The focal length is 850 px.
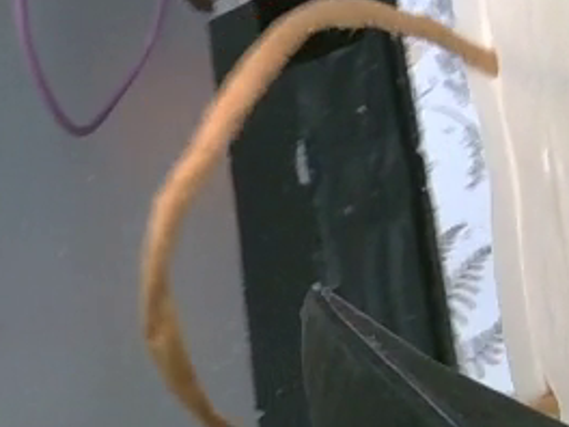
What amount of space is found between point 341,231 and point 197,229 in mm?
112

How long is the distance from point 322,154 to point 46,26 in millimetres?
305

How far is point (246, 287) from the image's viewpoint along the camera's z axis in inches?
21.61

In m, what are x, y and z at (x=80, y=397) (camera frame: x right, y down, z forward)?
(-0.153, 0.139, 0.626)

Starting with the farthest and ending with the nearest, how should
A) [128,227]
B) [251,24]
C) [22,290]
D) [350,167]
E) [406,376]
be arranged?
1. [22,290]
2. [128,227]
3. [251,24]
4. [350,167]
5. [406,376]

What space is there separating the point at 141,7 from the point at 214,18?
7.6 centimetres

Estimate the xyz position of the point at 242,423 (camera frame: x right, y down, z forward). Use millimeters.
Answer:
(-27, 132, 540)

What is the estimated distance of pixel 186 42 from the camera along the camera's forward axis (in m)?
0.605

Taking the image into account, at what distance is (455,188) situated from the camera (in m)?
0.480

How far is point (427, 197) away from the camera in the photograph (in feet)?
1.603

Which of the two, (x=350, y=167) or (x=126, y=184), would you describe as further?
(x=126, y=184)

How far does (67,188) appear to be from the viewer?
26.02 inches

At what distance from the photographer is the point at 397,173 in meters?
0.501

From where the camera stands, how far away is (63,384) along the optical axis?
2.093 feet

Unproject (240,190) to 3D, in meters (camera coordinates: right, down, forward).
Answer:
(-0.030, -0.015, 0.562)

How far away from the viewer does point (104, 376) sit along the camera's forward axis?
2.012ft

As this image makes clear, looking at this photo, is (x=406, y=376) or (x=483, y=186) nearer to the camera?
(x=406, y=376)

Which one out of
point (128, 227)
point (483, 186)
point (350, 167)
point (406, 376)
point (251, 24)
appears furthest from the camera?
point (128, 227)

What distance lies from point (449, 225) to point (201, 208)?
175 mm

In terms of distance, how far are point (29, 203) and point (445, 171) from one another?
1.180ft

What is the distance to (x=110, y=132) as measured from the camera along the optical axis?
640mm

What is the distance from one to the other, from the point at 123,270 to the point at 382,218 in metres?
0.208

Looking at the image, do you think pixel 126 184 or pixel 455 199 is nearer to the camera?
pixel 455 199
